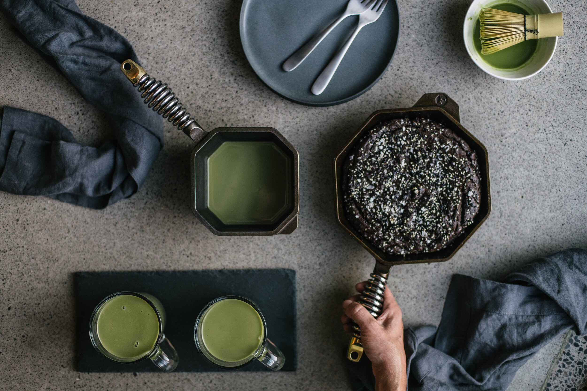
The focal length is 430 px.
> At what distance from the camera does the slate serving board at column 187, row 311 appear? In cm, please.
60.0 cm
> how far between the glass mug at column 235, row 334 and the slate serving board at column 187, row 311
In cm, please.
9.2 cm
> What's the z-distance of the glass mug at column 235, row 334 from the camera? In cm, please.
54.9 cm
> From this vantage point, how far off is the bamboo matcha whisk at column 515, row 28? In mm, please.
565 mm
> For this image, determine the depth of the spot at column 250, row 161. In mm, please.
572 mm
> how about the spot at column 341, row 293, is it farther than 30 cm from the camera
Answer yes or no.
yes
